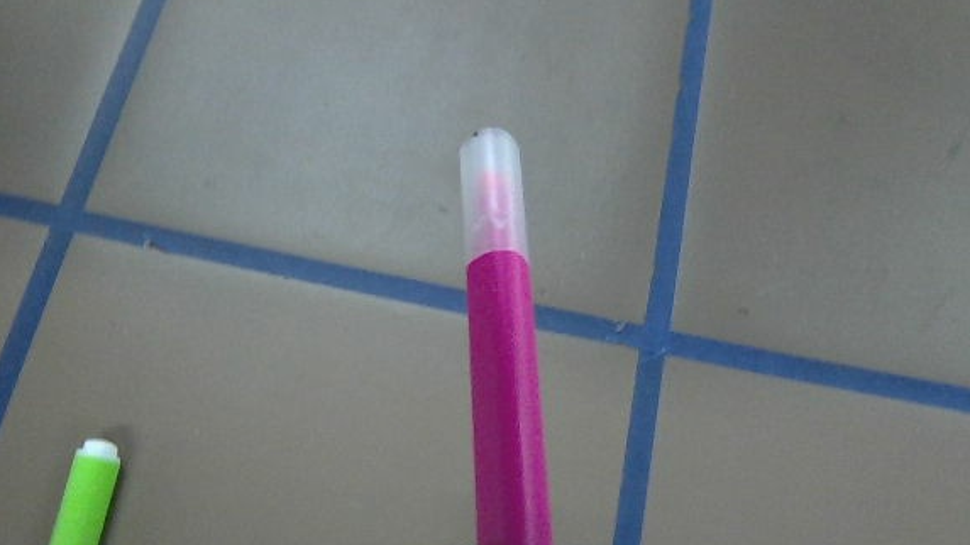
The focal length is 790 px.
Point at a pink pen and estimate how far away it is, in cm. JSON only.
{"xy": [515, 539], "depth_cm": 14.7}
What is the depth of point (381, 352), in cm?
30.4
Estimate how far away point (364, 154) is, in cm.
33.0
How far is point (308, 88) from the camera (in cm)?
34.0
